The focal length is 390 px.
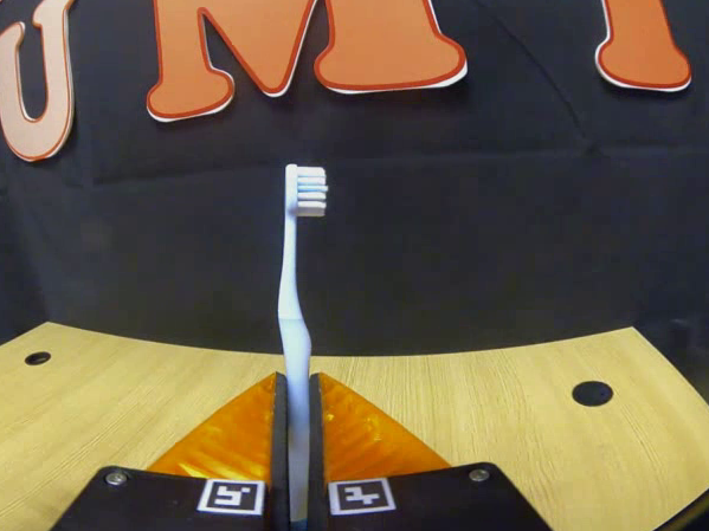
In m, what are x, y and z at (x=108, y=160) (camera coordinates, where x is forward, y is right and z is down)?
(0.387, -0.309, -0.145)

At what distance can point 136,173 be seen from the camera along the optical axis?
39.1 cm

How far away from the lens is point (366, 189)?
366mm

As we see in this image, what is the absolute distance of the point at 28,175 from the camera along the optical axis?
0.422 meters

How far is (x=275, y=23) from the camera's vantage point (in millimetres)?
289

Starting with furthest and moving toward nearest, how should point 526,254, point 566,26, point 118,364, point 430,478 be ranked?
1. point 118,364
2. point 526,254
3. point 566,26
4. point 430,478

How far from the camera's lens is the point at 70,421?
329mm

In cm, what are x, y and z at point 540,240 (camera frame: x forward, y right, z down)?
(36.8, 19.8, -2.3)

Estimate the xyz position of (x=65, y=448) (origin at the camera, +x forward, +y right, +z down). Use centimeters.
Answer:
(28.2, -29.9, 25.2)

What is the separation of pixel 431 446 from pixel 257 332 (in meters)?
0.277

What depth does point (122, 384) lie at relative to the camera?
42.1 centimetres

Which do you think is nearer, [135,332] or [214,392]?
[214,392]

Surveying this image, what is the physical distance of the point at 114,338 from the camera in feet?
1.773

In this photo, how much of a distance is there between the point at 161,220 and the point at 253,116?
0.630 ft

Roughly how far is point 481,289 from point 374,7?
344mm

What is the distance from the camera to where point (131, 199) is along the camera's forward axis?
41.0cm

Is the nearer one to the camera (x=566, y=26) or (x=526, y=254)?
(x=566, y=26)

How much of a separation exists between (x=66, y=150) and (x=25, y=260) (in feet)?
1.003

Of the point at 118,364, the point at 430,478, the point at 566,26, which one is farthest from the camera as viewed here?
the point at 118,364

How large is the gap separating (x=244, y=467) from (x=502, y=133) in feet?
1.153

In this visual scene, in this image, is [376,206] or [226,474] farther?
[376,206]

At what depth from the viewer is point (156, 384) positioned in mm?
429

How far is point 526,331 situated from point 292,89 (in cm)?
40.9
